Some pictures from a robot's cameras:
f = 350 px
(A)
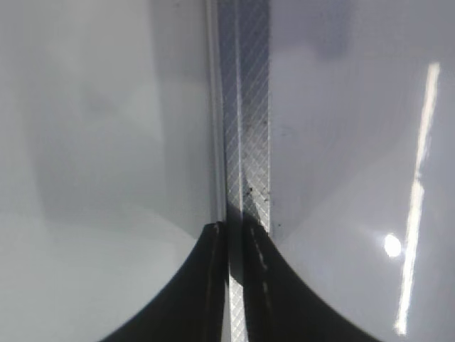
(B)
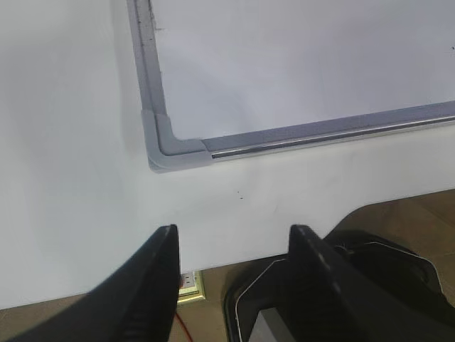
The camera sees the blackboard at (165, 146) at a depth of 10.1 inches.
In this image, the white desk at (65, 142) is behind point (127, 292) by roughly 7.3 inches.
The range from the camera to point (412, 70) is 10.6 inches.
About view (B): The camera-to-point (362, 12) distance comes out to 10.9 inches.
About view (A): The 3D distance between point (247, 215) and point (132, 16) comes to 2.6 inches.
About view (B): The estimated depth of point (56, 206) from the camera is 10.0 inches.
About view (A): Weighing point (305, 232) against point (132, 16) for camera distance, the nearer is point (132, 16).
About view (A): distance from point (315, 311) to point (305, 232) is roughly 2.0 inches
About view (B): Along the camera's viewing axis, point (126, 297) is 3.0 inches out.
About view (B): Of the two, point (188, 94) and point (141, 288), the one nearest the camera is point (141, 288).
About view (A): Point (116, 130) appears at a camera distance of 4.0 inches.
